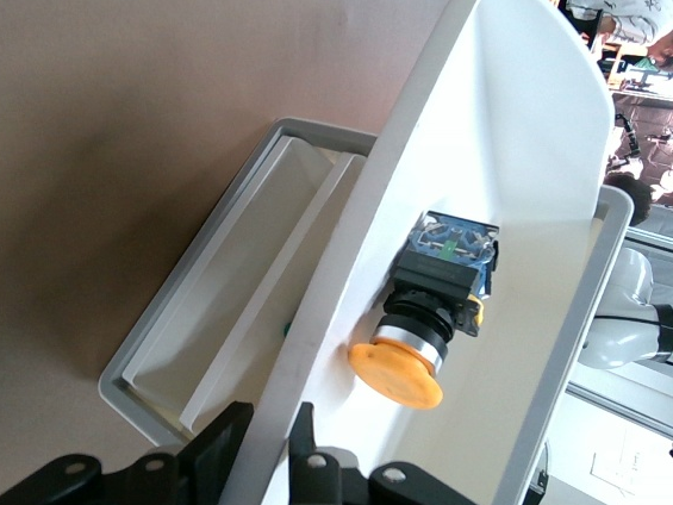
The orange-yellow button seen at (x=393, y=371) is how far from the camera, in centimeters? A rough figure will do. 19 centimeters
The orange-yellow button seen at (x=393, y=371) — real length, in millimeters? 43 millimeters
